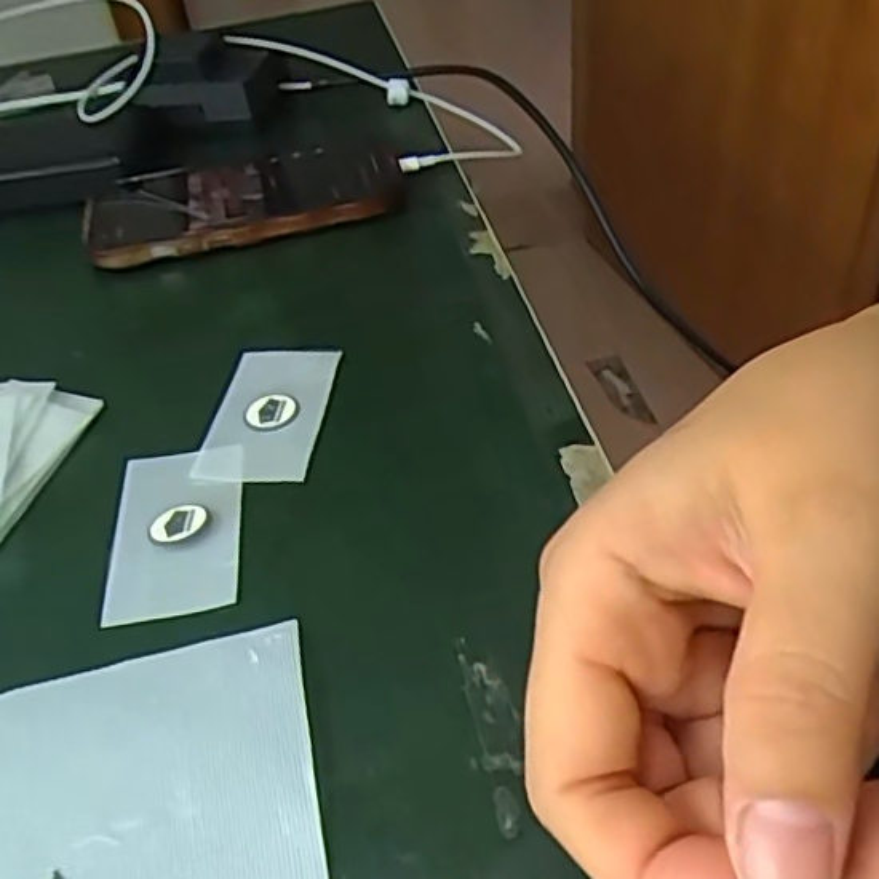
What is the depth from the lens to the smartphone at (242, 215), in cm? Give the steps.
Edge pixels: (81, 232), (401, 171)
Physical size across the view ≈ 16.1 cm
Size in pixels = √((401 − 81)² + (232 − 171)²) = 326 px
Focal length ≈ 910 px
Distance = focal length × physical size ÷ size in pixels = 910 × 16.1 ÷ 326 = 44.9 cm
